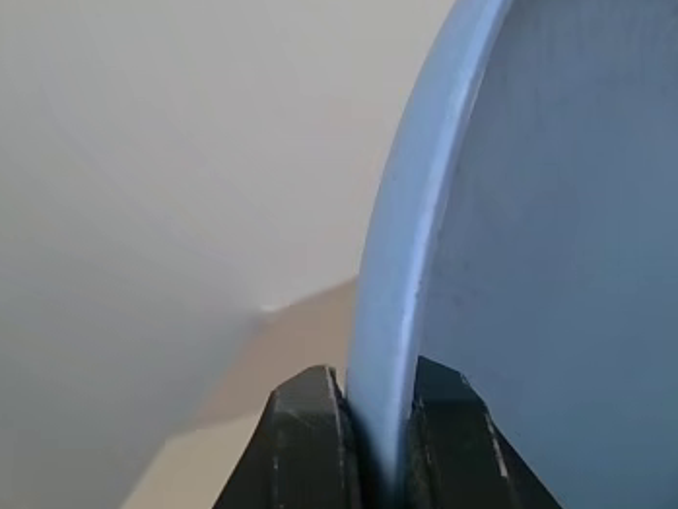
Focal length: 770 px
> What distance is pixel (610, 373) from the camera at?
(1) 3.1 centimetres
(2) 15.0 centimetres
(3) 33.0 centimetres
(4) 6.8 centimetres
(2)
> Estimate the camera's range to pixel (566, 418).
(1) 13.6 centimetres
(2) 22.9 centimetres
(1)
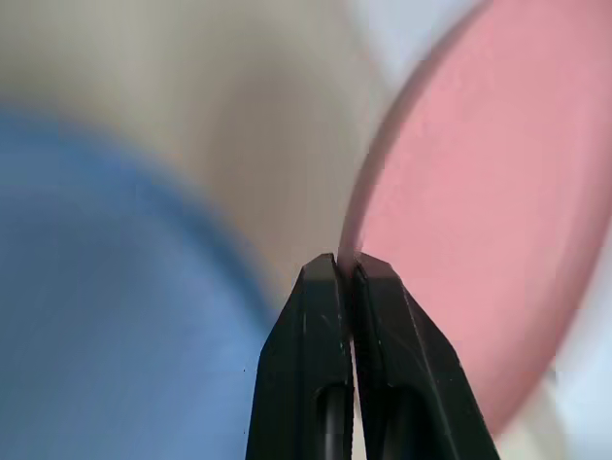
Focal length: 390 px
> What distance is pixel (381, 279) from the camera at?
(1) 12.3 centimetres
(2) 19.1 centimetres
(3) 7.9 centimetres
(3)
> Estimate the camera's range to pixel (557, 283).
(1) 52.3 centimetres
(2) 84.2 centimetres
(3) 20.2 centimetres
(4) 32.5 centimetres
(3)
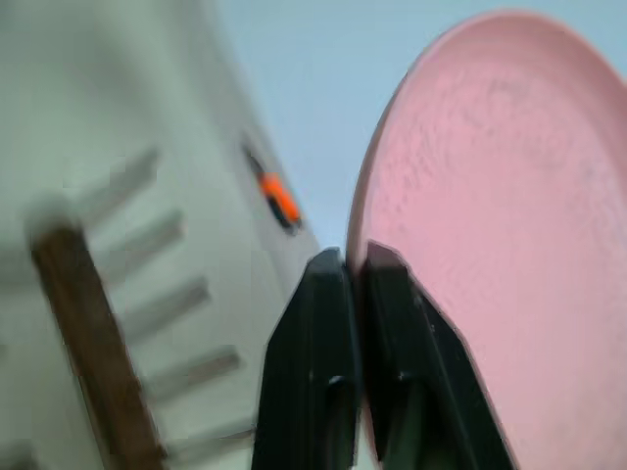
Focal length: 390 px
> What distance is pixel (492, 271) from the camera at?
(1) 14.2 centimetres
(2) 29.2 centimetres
(1)
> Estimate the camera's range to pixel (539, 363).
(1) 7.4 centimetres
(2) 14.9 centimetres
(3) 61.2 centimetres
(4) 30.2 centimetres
(2)
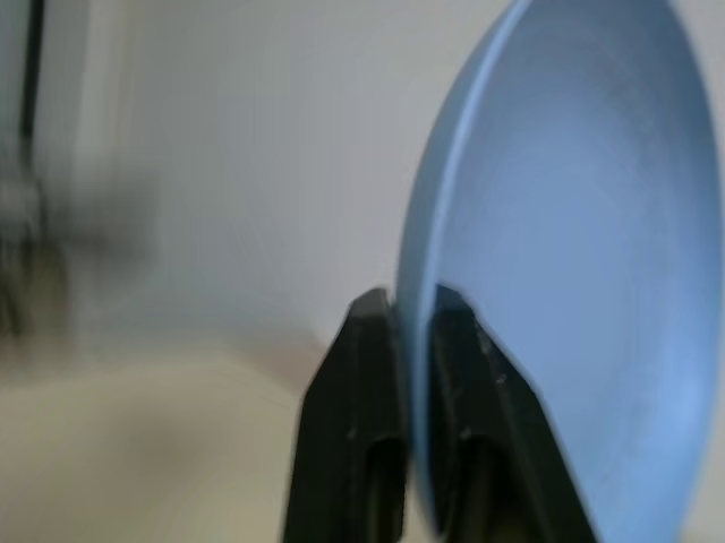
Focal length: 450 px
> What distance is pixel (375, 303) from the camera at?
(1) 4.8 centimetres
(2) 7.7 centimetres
(2)
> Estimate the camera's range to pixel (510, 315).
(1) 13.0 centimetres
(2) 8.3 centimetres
(1)
